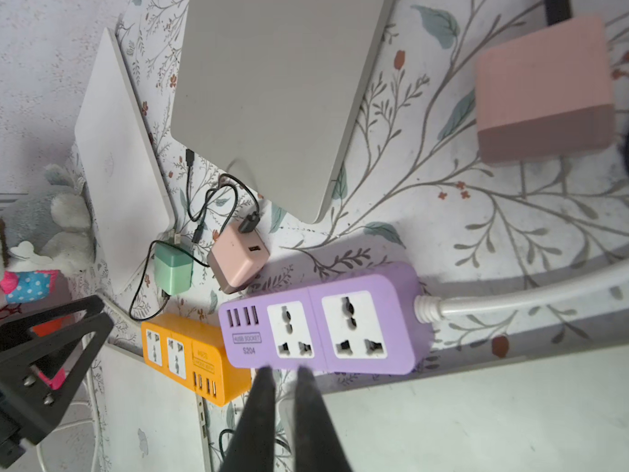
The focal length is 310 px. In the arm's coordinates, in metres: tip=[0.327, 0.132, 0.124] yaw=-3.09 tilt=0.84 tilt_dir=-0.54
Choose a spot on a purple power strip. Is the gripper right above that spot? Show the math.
Purple power strip: pixel (344, 325)
Where the gripper would land: (397, 315)
Error right in the picture ~ -0.032 m
Error up in the picture ~ -0.012 m
Picture right, in the arm's axes = (cos(yaw), sin(yaw)) = (cos(-3.09), sin(-3.09)) = (-0.999, -0.052)
Picture up, in the arm's axes = (-sin(yaw), cos(yaw)) = (0.052, -0.999)
Move = error right * picture right + error up * picture up = -0.032 * (-0.999, -0.052) + (-0.012) * (0.052, -0.999) = (0.031, 0.014) m
Target = tip + move = (0.327, 0.132) + (0.031, 0.014) = (0.358, 0.146) m
Length of the move = sqrt(0.031**2 + 0.014**2) = 0.034 m
Lined up (within 0.02 m)? 0.034 >= 0.02, so no
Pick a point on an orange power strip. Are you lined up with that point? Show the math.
Orange power strip: pixel (183, 342)
Where the gripper would land: (397, 315)
Error right in the picture ~ -0.212 m
Error up in the picture ~ -0.076 m
Picture right, in the arm's axes = (cos(yaw), sin(yaw)) = (cos(-3.09), sin(-3.09)) = (-0.999, -0.052)
Picture up, in the arm's axes = (-sin(yaw), cos(yaw)) = (0.052, -0.999)
Move = error right * picture right + error up * picture up = -0.212 * (-0.999, -0.052) + (-0.076) * (0.052, -0.999) = (0.208, 0.087) m
Target = tip + move = (0.327, 0.132) + (0.208, 0.087) = (0.535, 0.219) m
Length of the move = sqrt(0.208**2 + 0.087**2) = 0.225 m
Lined up (within 0.02 m)? 0.225 >= 0.02, so no
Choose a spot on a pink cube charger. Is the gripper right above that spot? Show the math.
Pink cube charger: pixel (544, 82)
Where the gripper would land: (397, 315)
Error right in the picture ~ 0.054 m
Error up in the picture ~ 0.097 m
Picture right, in the arm's axes = (cos(yaw), sin(yaw)) = (cos(-3.09), sin(-3.09)) = (-0.999, -0.052)
Picture up, in the arm's axes = (-sin(yaw), cos(yaw)) = (0.052, -0.999)
Move = error right * picture right + error up * picture up = 0.054 * (-0.999, -0.052) + 0.097 * (0.052, -0.999) = (-0.049, -0.100) m
Target = tip + move = (0.327, 0.132) + (-0.049, -0.100) = (0.278, 0.032) m
Length of the move = sqrt((-0.049)**2 + (-0.100)**2) = 0.111 m
Lined up (within 0.02 m)? 0.111 >= 0.02, so no
